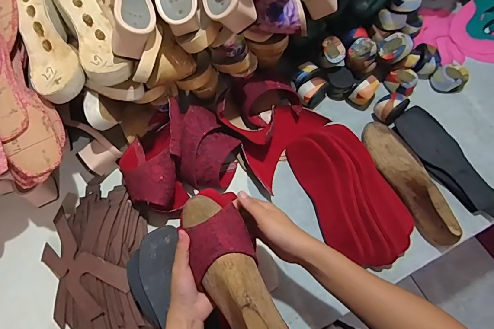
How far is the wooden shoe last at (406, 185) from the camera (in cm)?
56.9
